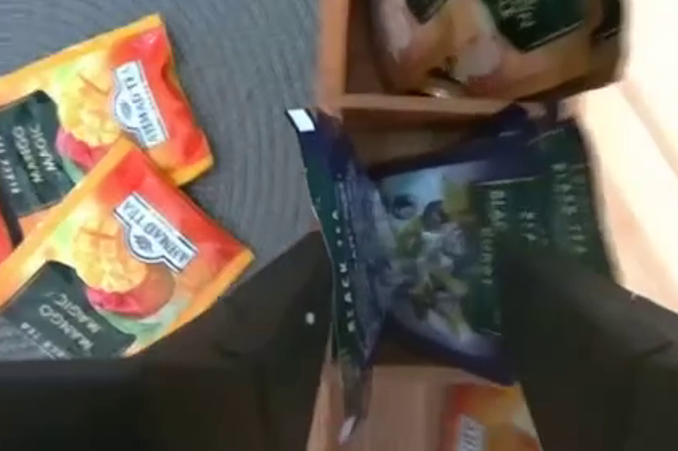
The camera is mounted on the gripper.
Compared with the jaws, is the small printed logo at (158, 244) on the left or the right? left
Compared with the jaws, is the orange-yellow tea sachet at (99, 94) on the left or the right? left
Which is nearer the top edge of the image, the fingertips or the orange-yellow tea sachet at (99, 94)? the orange-yellow tea sachet at (99, 94)
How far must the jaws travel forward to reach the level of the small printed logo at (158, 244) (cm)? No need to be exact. roughly 7 cm
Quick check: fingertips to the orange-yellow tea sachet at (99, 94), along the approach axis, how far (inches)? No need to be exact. roughly 4 in
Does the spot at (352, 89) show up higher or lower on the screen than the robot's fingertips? higher
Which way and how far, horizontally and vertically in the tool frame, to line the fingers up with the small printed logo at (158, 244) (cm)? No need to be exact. 9 cm to the left and 4 cm down
